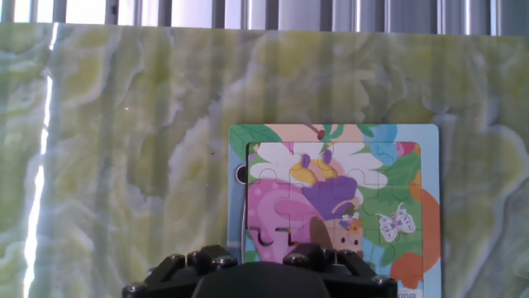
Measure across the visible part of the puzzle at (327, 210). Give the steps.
True span ~ 14.5 cm
Endpoints: (230, 210), (439, 211)
Span in pixels = sqrt((439 - 230)**2 + (211 - 210)**2) = 209 px
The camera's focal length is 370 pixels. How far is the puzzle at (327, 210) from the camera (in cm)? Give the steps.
Distance from the camera = focal length * true span / span in pixels = 370 * 14.5 / 209 = 25.7 cm
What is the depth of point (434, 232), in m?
0.26
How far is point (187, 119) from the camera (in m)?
0.27
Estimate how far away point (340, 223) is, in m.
0.26
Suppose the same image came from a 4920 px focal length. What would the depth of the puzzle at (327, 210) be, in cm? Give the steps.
Distance from the camera = focal length * true span / span in pixels = 4920 * 14.5 / 209 = 341.3 cm
